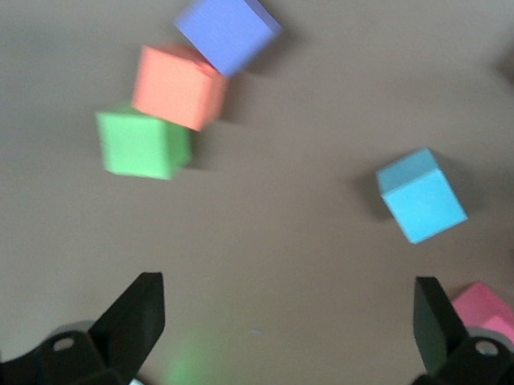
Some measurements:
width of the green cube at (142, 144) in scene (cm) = 8.9
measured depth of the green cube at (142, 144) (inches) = 15.9
